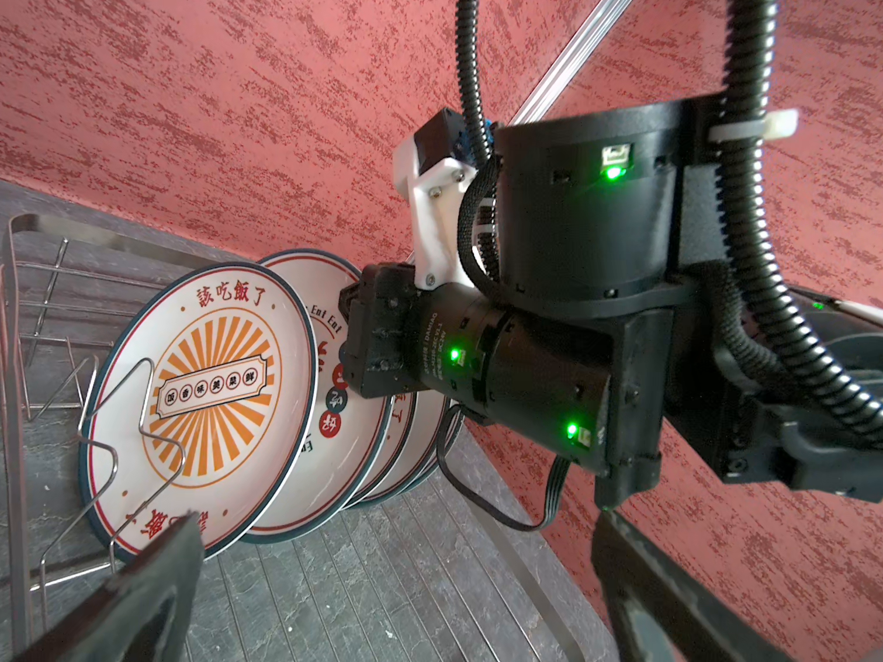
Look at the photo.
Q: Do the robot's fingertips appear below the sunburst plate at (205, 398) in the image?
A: Yes.
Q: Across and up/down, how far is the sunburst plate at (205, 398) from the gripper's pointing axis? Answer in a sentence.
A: The alignment correction needed for the sunburst plate at (205, 398) in the end effector's frame is 12.4 cm to the left and 7.9 cm down.
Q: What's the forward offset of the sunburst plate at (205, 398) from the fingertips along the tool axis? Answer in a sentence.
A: The forward offset of the sunburst plate at (205, 398) from the gripper's fingertips along the gripper's pointing direction is 15.0 cm.
